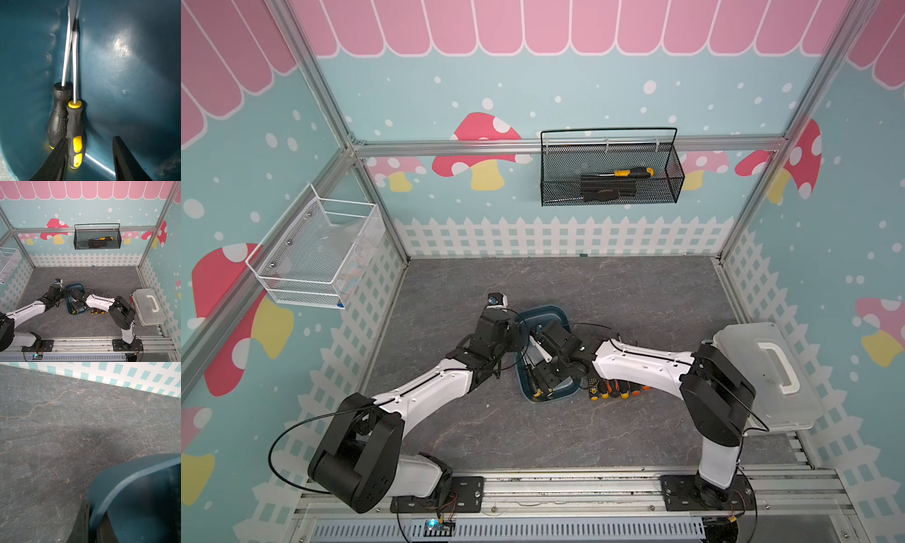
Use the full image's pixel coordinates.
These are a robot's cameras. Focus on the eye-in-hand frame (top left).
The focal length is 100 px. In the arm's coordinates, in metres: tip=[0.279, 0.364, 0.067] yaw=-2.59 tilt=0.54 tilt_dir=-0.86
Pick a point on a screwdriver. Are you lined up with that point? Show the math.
Screwdriver: at (75, 125)
Where the gripper would land: (96, 135)
Offset right in the picture ~ -0.020 m
Offset up in the picture ~ 0.015 m
Picture right, in the arm's axes = (cos(yaw), sin(yaw)) = (cos(-2.59), sin(-2.59)) = (-0.852, -0.524)
Picture up, in the arm's axes = (-sin(yaw), cos(yaw)) = (0.524, -0.852)
Move = offset right * picture right + offset up * picture up = -0.020 * (-0.852, -0.524) + 0.015 * (0.524, -0.852) = (0.025, -0.002) m
Target = tip + move = (0.279, 0.364) + (0.025, -0.002) = (0.304, 0.362) m
Length of the move = sqrt(0.025**2 + (-0.002)**2) = 0.025 m
Lined up (within 0.02 m)? 0.025 >= 0.02, so no
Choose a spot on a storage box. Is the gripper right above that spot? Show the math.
Storage box: at (17, 62)
Where the gripper would land: (96, 135)
Offset right in the picture ~ -0.054 m
Offset up in the picture ~ 0.065 m
Picture right, in the arm's axes = (cos(yaw), sin(yaw)) = (cos(-2.59), sin(-2.59)) = (-0.852, -0.524)
Picture up, in the arm's axes = (-sin(yaw), cos(yaw)) = (0.524, -0.852)
Move = offset right * picture right + offset up * picture up = -0.054 * (-0.852, -0.524) + 0.065 * (0.524, -0.852) = (0.080, -0.027) m
Target = tip + move = (0.279, 0.364) + (0.080, -0.027) = (0.359, 0.337) m
Length of the move = sqrt(0.080**2 + (-0.027)**2) = 0.084 m
Lined up (within 0.02 m)? 0.084 >= 0.02, so no
